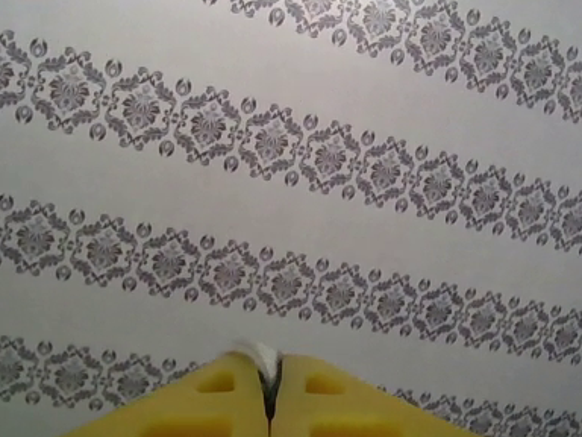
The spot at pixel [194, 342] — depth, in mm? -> Around 597mm.
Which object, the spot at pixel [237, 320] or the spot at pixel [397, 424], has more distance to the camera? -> The spot at pixel [237, 320].
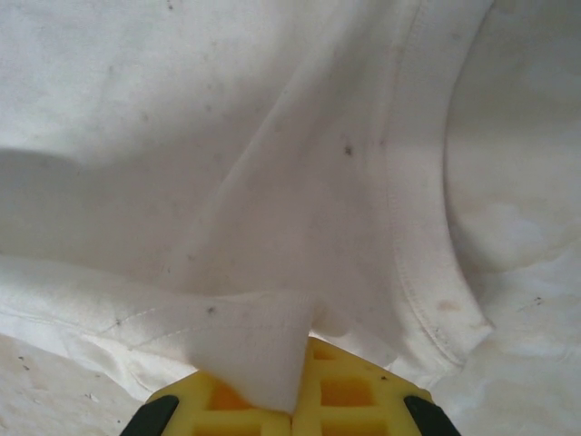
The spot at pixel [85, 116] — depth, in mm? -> Around 165mm.
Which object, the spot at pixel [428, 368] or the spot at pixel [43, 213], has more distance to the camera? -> The spot at pixel [43, 213].
